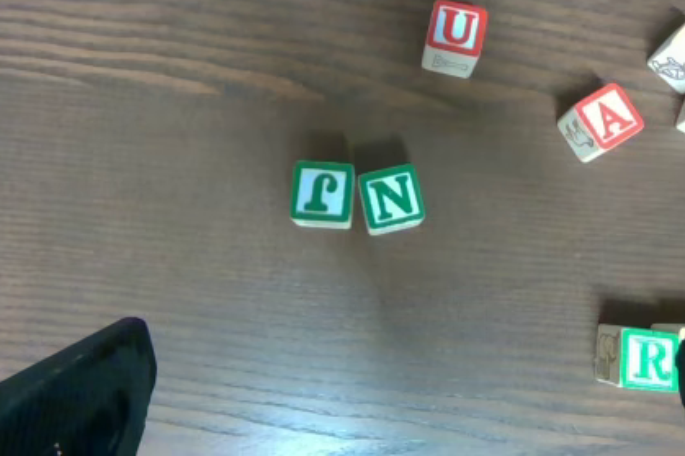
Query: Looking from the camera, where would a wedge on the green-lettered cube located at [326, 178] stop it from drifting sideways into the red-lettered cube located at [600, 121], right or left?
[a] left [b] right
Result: b
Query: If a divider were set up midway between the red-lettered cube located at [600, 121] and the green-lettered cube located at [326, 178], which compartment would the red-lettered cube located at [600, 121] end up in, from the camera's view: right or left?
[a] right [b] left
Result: a
